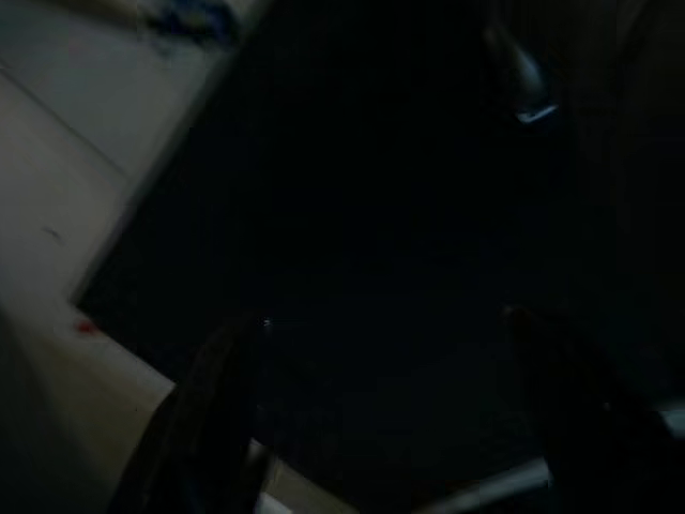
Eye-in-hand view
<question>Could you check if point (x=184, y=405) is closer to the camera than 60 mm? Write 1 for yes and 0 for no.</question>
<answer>0</answer>
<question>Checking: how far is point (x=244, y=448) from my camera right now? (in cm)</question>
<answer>8.7 cm</answer>
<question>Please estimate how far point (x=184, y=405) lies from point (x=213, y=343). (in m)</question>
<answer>0.019 m</answer>
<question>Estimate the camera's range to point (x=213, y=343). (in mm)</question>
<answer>89 mm</answer>
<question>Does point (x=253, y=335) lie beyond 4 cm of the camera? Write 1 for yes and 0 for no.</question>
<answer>1</answer>
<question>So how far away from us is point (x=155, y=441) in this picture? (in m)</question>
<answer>0.065 m</answer>
